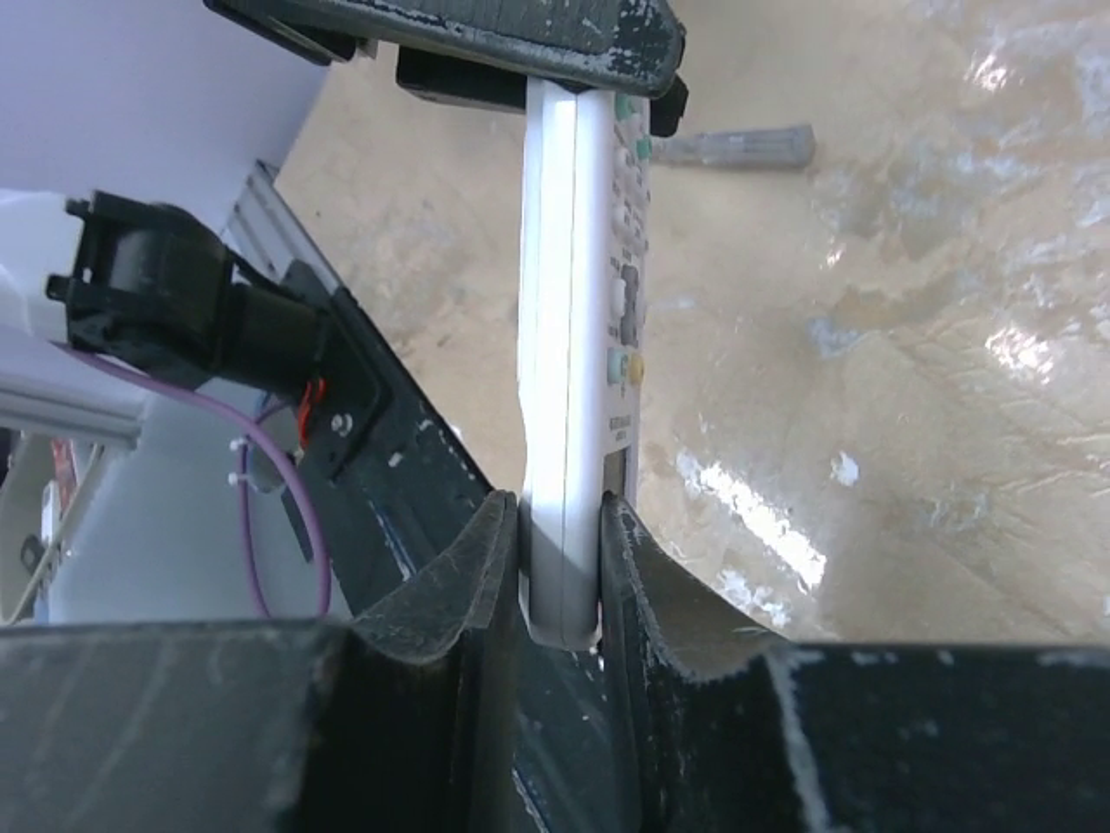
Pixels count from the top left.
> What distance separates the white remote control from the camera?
5.1 in.
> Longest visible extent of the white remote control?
4.2 in.
